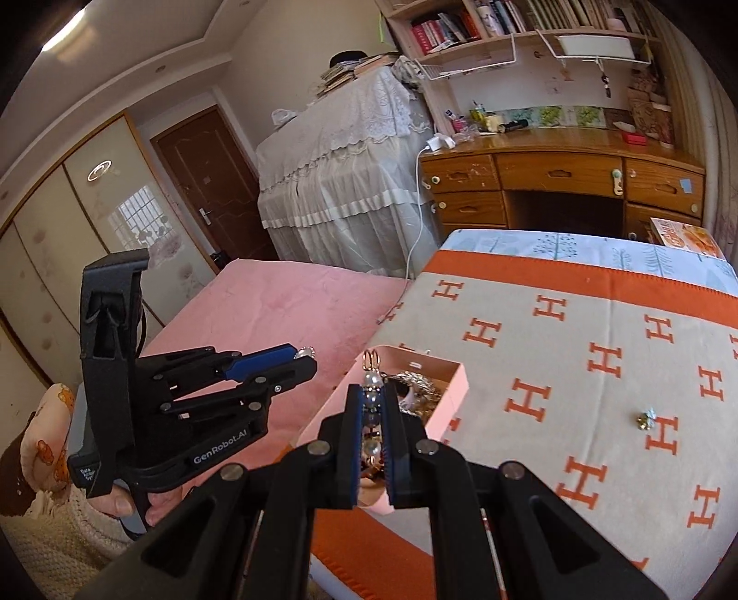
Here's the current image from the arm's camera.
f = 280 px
- What's farther from the viewpoint: the point at [488, 268] or the point at [476, 536]?
A. the point at [488, 268]
B. the point at [476, 536]
- A
- How far away does the point at [474, 372] sit from the point where this was shot?
A. 58.8 cm
B. 32.4 cm
- B
- I wonder if the point at [206, 150] is further away from the camera than the point at [180, 396].
A. No
B. Yes
- B
- If I drew a straight line from the point at [250, 100] to the point at [488, 268], how long would it be?
A. 1119.9 cm
B. 151.7 cm
C. 575.2 cm
D. 295.4 cm
- D
